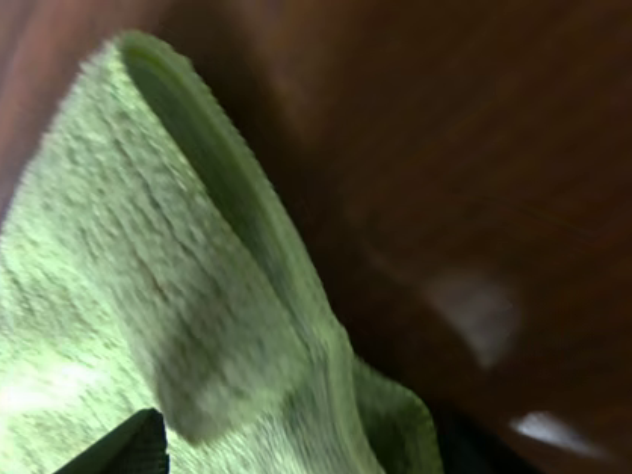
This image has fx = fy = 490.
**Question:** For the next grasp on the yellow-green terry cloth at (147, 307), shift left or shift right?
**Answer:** left

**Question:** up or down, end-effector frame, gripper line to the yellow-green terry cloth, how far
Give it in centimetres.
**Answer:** 2.4cm up

